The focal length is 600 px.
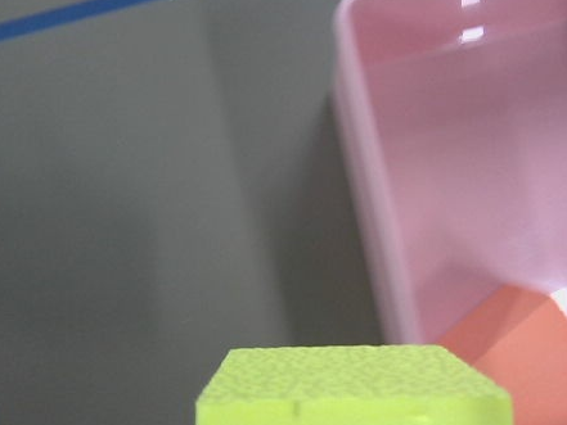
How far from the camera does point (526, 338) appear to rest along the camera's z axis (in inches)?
11.67

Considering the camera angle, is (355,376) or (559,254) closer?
(355,376)

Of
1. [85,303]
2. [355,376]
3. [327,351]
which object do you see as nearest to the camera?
[355,376]

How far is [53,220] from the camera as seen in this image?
0.343 meters

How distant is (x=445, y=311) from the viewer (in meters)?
0.345

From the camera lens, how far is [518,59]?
350 mm

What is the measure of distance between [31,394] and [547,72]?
0.351 meters

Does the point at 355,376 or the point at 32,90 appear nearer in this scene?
the point at 355,376

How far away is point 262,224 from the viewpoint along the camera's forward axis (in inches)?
13.64

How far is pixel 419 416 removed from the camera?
0.353ft

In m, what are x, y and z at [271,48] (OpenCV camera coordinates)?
(-0.007, -0.097, 0.349)

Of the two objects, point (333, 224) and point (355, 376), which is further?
point (333, 224)

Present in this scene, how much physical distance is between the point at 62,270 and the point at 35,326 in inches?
1.35

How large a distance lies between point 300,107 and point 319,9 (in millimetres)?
60

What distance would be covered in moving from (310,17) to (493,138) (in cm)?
13.0

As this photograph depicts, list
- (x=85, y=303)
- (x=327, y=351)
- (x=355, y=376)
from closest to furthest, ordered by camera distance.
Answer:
(x=355, y=376) → (x=327, y=351) → (x=85, y=303)

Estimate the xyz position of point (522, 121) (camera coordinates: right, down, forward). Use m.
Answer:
(0.142, -0.054, 0.349)

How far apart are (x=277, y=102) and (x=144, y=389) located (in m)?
0.181

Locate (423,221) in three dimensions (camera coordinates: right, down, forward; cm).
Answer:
(8.2, 0.5, 34.5)

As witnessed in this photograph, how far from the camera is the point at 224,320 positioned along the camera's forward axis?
0.345 m

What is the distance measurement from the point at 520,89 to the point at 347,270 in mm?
149

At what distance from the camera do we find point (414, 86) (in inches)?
13.66

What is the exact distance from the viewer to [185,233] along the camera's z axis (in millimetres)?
345
